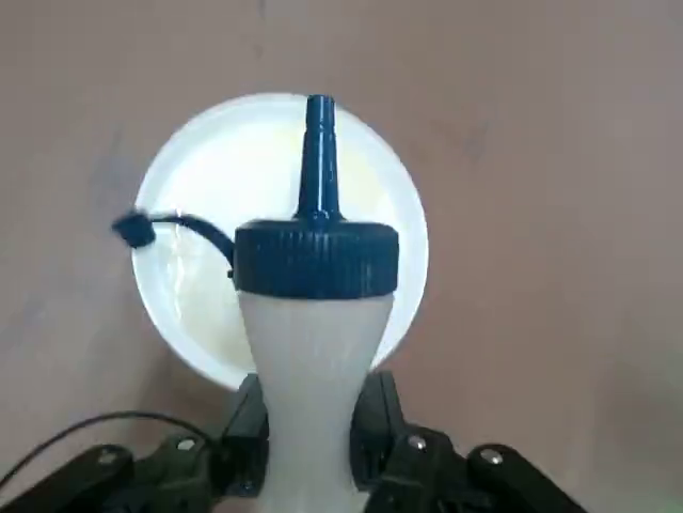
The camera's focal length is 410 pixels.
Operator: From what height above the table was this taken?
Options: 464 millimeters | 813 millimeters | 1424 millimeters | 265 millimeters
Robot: 265 millimeters
